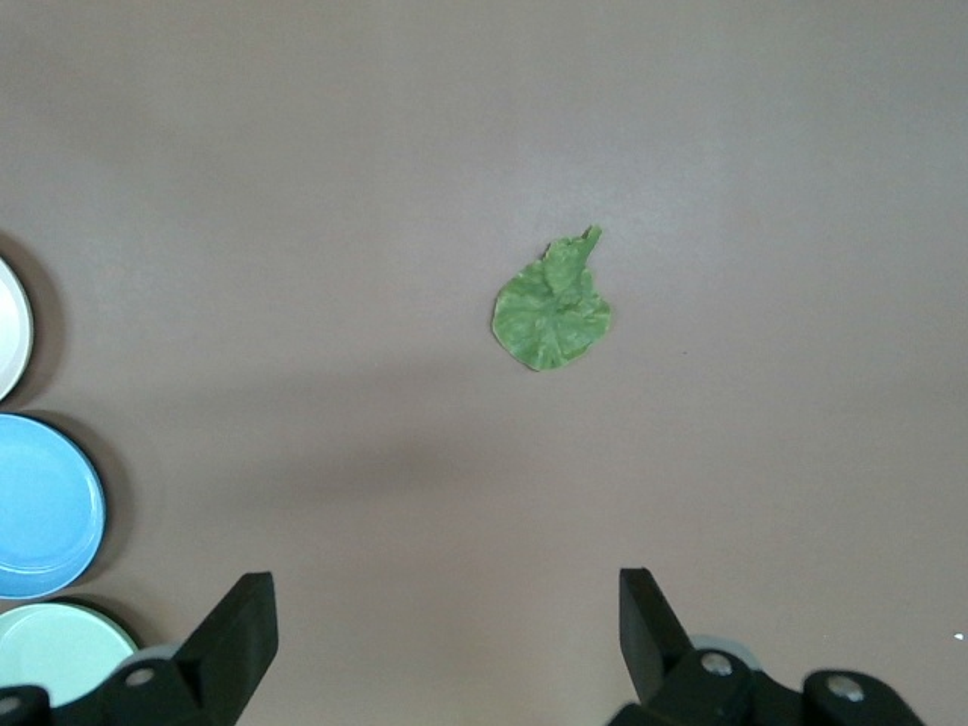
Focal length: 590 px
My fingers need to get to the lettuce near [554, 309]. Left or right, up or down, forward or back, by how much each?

8.1 centimetres to the right / 6.6 centimetres up / 42.9 centimetres forward

